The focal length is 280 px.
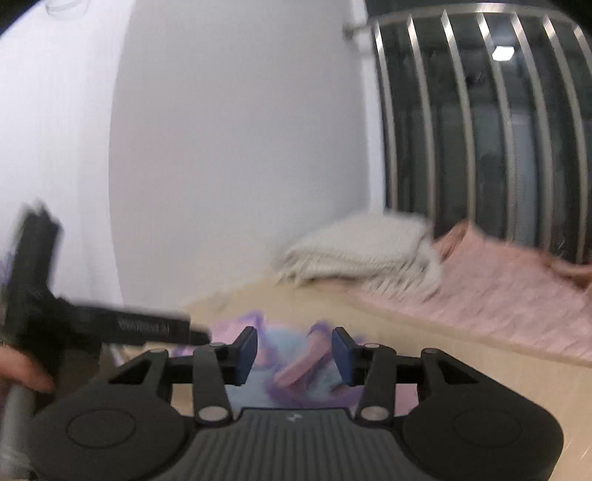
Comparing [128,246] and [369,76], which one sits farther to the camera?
[369,76]

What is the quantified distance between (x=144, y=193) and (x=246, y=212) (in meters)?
0.228

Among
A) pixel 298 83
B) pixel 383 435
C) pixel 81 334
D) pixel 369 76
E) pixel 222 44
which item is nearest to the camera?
pixel 383 435

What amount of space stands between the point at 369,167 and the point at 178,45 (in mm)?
791

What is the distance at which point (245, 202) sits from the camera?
569 millimetres

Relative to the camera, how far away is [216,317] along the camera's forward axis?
41.6 cm

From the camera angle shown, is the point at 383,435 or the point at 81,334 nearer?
the point at 383,435

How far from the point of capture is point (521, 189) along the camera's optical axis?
0.607 m

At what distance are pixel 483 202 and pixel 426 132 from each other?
0.936 feet

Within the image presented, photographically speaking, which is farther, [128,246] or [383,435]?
[128,246]

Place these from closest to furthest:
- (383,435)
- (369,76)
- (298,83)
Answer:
(383,435) < (298,83) < (369,76)

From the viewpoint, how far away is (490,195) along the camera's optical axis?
0.683 metres

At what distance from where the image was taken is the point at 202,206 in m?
0.492

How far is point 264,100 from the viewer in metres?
0.555

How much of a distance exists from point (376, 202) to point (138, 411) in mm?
1044

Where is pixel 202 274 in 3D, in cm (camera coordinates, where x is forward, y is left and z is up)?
(51.2, 18.0, -1.1)

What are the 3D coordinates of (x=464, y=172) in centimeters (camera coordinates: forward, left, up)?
(71.2, -53.3, 30.3)

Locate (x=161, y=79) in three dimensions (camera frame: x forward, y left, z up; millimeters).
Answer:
(366, 241, 340)

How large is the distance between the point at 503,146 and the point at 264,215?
2.493 ft

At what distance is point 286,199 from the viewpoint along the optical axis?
66.2 cm

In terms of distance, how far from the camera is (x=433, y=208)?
775 millimetres

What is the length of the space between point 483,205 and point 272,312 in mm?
734

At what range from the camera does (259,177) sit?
58.7 cm
